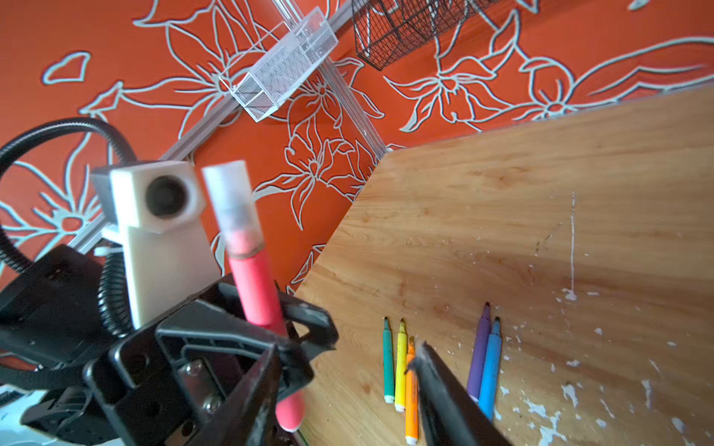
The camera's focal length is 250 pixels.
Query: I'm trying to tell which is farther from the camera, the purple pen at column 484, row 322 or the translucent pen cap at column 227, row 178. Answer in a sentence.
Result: Looking at the purple pen at column 484, row 322 and the translucent pen cap at column 227, row 178, the one further back is the purple pen.
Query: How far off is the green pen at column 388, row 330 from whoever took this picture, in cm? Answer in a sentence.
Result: The green pen at column 388, row 330 lies at roughly 43.1 centimeters from the camera.
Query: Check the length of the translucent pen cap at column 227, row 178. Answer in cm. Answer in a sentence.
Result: The longest measurement of the translucent pen cap at column 227, row 178 is around 3.5 centimeters.
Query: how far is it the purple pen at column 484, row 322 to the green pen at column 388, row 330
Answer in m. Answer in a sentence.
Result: The estimated distance from the green pen at column 388, row 330 to the purple pen at column 484, row 322 is 0.155 meters.
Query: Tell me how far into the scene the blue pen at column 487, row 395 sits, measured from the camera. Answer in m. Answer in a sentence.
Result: The distance from the camera to the blue pen at column 487, row 395 is 0.293 meters.
